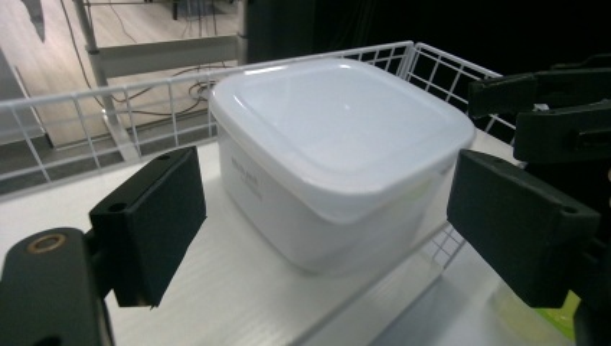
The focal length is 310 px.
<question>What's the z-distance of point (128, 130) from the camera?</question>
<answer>1.6 m</answer>
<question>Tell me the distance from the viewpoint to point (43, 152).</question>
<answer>1.4 m</answer>
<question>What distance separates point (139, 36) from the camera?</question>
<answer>2.2 m</answer>
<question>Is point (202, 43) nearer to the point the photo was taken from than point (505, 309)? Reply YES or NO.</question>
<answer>NO</answer>
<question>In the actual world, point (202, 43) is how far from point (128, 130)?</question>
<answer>0.6 m</answer>
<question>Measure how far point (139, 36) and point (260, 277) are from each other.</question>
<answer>2.6 m</answer>
